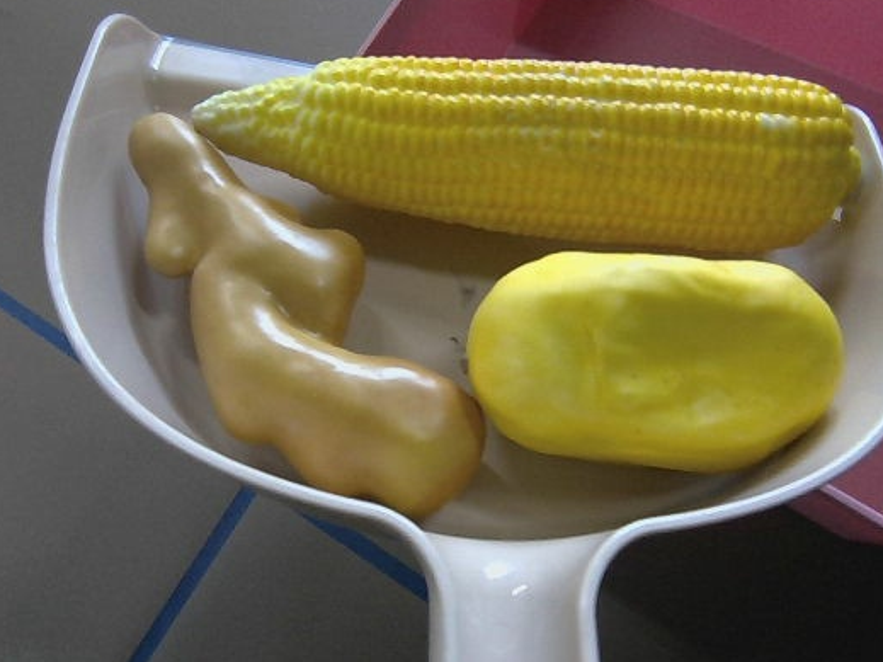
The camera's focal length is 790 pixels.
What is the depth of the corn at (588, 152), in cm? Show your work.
Physical size ≈ 17.8 cm
Edges: (198, 128), (857, 169)
Size in the image = √((857 - 198)² + (169 - 128)²) = 660 px
Depth = focal length · physical size / size in the image = 790 · 17.8 / 660 = 21.3 cm
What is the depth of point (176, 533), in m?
0.451
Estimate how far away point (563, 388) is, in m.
0.185
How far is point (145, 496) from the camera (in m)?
0.459
